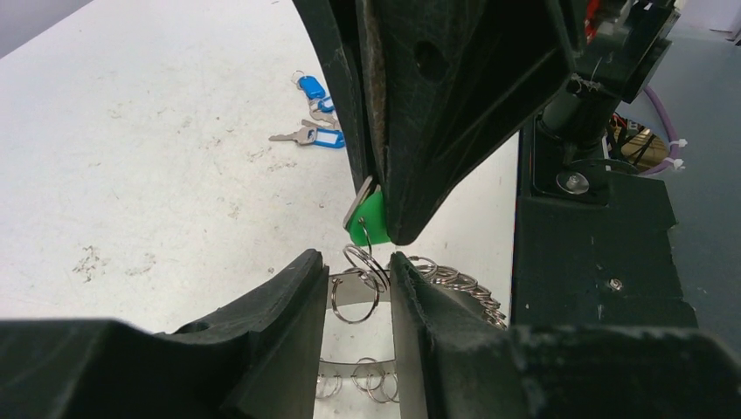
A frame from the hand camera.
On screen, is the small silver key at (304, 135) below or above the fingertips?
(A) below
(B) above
B
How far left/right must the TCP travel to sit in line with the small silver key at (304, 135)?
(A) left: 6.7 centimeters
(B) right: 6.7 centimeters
A
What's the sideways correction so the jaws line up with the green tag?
right: 0.5 centimeters
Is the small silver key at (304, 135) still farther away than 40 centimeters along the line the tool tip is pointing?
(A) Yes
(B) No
B
